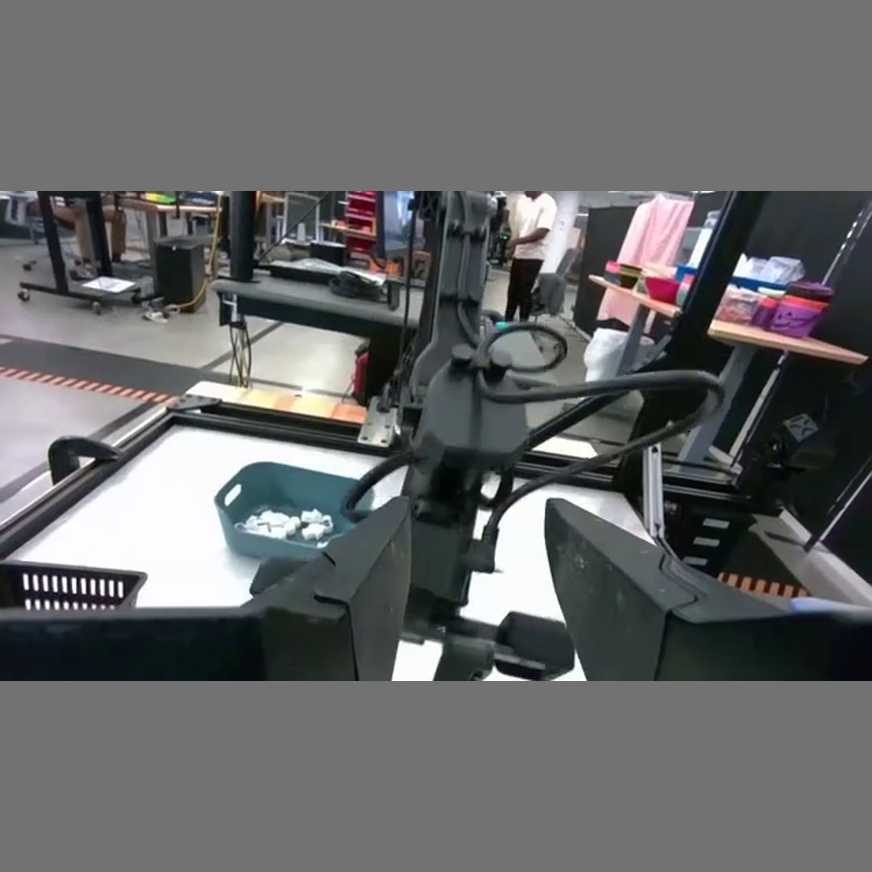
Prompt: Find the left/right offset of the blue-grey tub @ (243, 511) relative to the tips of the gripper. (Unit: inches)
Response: 9.0in to the left.

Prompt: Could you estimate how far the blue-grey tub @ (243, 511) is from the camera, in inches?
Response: 19.1in.

